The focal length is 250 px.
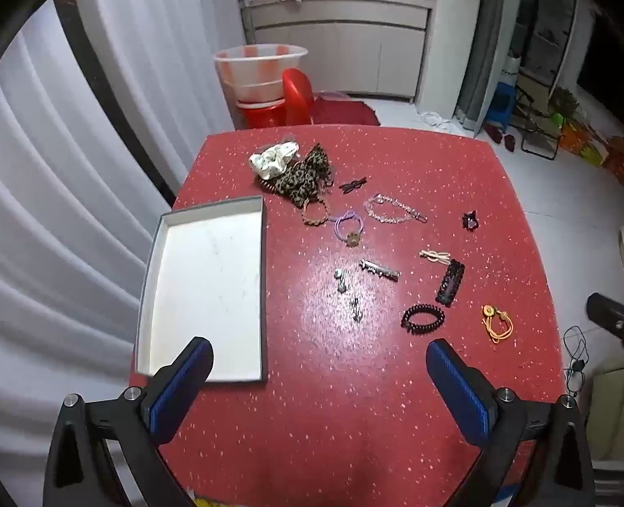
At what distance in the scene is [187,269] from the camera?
0.392 meters

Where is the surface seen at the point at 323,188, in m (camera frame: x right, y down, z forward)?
(0.020, -0.120, 0.456)

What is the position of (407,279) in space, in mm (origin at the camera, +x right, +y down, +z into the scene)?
(143, 38, 360)

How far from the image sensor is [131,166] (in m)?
0.487

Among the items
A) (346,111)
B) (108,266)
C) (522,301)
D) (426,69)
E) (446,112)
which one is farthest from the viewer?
(446,112)

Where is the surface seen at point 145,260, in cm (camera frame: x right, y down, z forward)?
(-44.3, 1.4, 57.4)

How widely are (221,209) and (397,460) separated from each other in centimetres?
47.7

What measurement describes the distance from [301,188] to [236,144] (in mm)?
264

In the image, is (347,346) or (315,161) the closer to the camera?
(347,346)

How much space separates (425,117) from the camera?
1.459m

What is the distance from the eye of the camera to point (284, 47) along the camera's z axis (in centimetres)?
104.5

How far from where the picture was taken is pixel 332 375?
0.303 metres

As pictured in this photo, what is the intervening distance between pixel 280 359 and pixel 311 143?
0.441 metres

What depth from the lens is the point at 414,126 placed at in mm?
1435

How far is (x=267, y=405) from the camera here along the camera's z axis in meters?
0.288

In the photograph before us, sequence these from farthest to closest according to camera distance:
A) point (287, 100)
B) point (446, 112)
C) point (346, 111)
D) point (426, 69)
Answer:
1. point (446, 112)
2. point (426, 69)
3. point (346, 111)
4. point (287, 100)

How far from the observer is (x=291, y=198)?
1.441 ft

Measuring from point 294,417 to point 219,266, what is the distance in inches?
9.98

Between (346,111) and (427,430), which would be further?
(346,111)

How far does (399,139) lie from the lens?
1.717ft

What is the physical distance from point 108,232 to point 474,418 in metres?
0.621

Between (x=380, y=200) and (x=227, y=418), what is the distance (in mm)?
425

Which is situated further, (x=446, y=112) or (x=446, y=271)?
(x=446, y=112)
